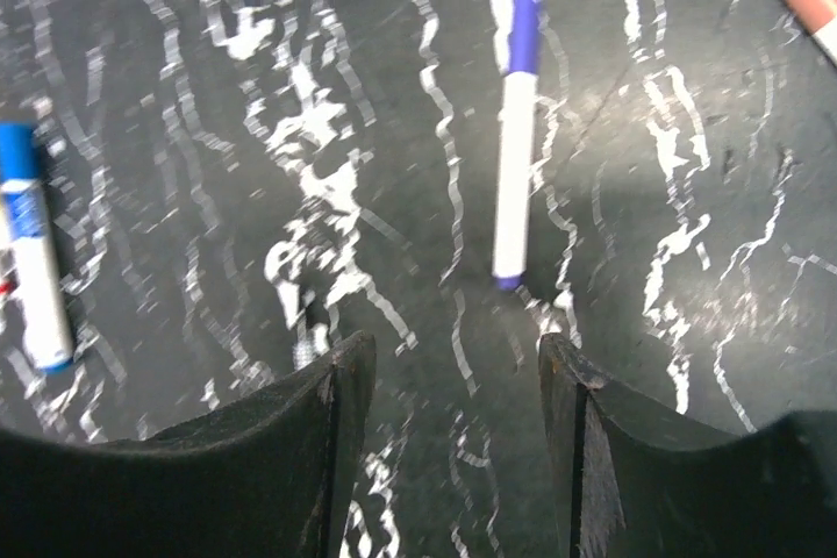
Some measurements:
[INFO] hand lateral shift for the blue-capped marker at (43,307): left 25 centimetres
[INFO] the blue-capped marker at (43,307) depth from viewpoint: 29 centimetres
